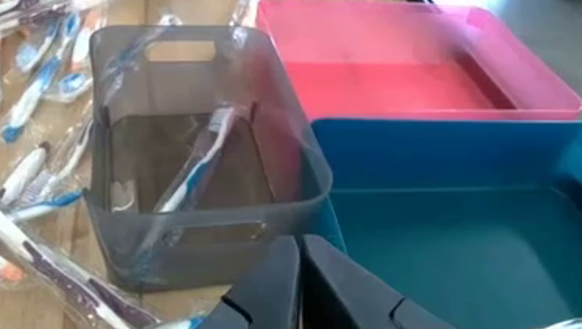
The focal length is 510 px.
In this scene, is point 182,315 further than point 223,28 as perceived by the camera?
No

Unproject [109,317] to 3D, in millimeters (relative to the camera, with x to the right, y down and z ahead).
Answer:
(-103, 86, 279)

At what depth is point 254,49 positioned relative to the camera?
0.41 meters

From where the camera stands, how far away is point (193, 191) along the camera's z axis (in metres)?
0.36

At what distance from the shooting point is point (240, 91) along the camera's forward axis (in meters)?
0.43

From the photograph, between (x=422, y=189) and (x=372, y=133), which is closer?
(x=372, y=133)

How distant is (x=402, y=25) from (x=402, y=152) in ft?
0.68

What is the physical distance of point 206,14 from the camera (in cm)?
58.5

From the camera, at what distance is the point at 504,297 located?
1.154 ft

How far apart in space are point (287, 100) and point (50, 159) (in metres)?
0.18

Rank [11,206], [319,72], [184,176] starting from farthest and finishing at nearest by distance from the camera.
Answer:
[319,72], [184,176], [11,206]

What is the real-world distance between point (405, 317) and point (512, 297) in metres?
0.32

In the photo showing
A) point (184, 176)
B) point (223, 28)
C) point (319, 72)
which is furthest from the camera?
point (319, 72)

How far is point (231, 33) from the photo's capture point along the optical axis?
15.89 inches

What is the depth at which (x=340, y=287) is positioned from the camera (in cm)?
7.9

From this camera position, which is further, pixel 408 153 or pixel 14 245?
pixel 408 153

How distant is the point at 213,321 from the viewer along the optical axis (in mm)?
68

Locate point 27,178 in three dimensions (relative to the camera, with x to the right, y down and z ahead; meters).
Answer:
(-0.189, 0.010, 0.351)

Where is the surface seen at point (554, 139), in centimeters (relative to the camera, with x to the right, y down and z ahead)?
(21.1, -2.0, 41.8)

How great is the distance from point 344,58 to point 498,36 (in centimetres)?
15.7

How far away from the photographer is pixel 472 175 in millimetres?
424

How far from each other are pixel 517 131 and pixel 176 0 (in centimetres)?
40.5

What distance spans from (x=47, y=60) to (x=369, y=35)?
0.32 metres
